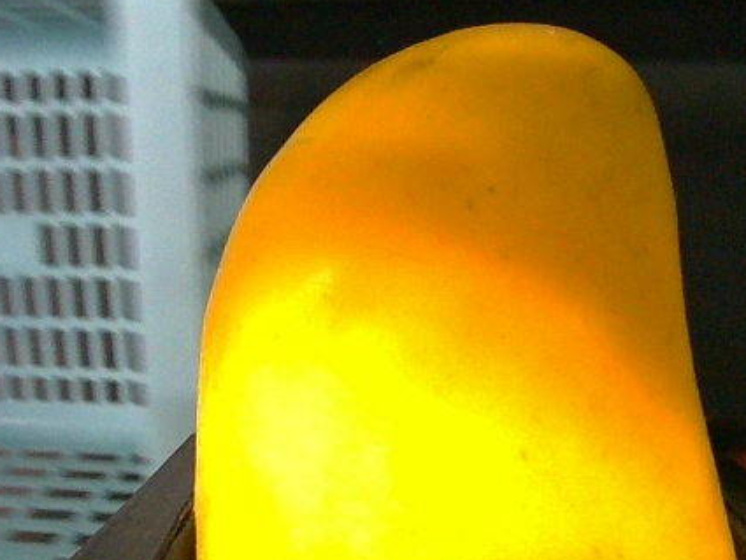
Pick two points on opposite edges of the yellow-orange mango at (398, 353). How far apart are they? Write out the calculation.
True size ~ 5.1 cm
Opposite edges: (200, 353), (690, 353)
Size in pixels = 690 - 200 = 490 px
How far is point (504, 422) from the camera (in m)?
0.06
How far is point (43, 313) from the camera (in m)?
0.37
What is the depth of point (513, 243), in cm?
6.8
